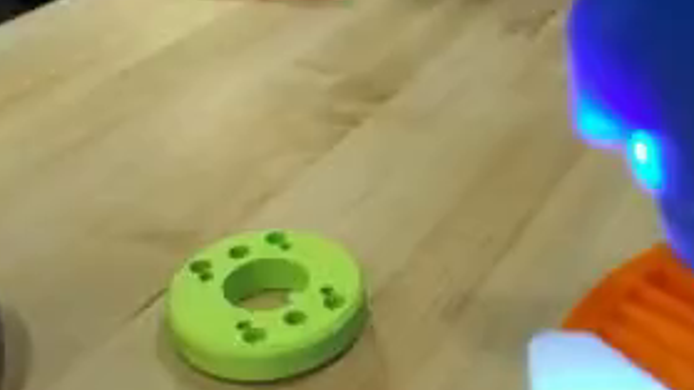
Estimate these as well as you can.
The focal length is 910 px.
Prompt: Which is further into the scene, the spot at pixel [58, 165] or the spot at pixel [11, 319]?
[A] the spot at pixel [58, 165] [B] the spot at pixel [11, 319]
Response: A

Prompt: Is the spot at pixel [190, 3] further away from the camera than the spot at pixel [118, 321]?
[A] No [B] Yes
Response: B

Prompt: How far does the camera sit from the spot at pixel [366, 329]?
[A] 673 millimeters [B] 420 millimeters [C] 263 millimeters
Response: B

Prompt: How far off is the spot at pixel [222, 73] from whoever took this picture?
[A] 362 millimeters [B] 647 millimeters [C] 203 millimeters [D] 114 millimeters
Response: B

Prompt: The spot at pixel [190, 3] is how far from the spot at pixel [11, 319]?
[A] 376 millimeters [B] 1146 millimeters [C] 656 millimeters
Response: A

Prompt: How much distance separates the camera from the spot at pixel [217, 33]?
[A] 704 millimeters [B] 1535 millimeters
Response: A

